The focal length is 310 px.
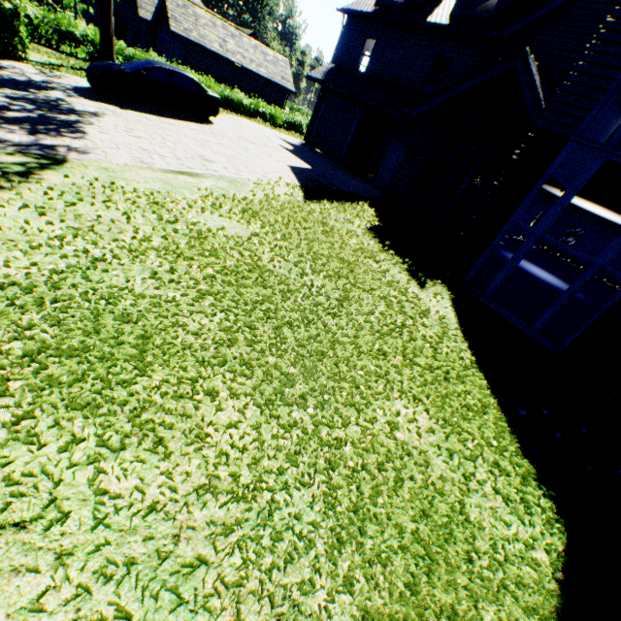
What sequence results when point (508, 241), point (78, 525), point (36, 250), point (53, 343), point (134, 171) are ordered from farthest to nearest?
point (508, 241)
point (134, 171)
point (36, 250)
point (53, 343)
point (78, 525)

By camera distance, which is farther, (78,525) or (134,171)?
(134,171)

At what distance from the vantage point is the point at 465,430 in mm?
4195

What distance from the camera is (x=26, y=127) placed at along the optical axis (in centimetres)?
753

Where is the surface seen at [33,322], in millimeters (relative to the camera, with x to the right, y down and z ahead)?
(-3103, 136, 3479)

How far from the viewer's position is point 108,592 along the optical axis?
2.12 m

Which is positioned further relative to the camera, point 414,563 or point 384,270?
point 384,270

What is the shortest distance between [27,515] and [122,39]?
159 feet

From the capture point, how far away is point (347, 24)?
57.6 feet

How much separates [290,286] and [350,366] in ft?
6.53

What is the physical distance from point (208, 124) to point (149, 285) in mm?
12226

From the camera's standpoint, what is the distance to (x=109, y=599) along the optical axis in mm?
2102

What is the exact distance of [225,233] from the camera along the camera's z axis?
20.7ft

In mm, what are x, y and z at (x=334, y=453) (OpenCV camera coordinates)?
(271, 1630, 3537)

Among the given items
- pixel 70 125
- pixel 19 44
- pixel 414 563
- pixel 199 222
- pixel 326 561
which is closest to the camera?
pixel 326 561

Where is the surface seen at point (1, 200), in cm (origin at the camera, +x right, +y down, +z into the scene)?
(-502, -179, 504)

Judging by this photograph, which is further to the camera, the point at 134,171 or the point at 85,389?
the point at 134,171

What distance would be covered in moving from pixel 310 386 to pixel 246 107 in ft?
96.3

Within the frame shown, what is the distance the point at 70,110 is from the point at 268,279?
949 cm

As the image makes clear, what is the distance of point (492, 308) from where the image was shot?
7.34 meters

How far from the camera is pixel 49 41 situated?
17750 mm

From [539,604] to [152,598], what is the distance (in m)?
3.43

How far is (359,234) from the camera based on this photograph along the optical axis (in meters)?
9.49
